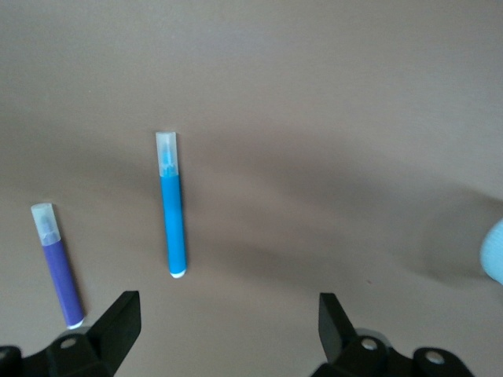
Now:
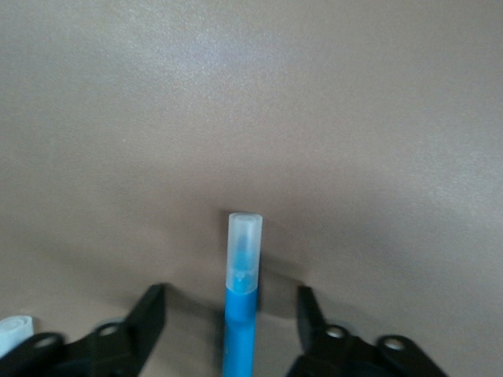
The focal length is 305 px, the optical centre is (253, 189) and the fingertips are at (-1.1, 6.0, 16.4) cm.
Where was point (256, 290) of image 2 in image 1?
[178, 177]
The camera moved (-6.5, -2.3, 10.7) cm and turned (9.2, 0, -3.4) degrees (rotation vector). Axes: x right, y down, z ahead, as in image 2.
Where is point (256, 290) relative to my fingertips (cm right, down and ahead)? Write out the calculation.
Match in image 1: (178, 177)
Lens distortion: small
With the camera's turn undone = (178, 177) rotated by (-9.2, 0, 3.4) degrees = (177, 222)
Disparity in x = 177 − 256 = -79 px
Pixels from centre = 177 − 253 = -76 px
Depth = (focal length × move right − pixels from centre × move ahead) ÷ disparity = (305 × (-6.5) − (-76) × 10.7) ÷ (-79) = (-1982.5 − (-813.2)) ÷ (-79) = -1169.3 ÷ (-79) = 14.8 cm
Right of the camera = (x − centre x) × depth ÷ focal length = (256 − 253) × 14.8 ÷ 305 = 0.1 cm
Down from the camera = (y − centre y) × depth ÷ focal length = (290 − 189) × 14.8 ÷ 305 = 4.9 cm
Offset = (right, down, depth) − fingertips = (0.1, 4.9, 14.8) − (-1.1, 6.0, 16.4) = (1.2, -1.1, -1.6) cm
Between the fingers? maybe
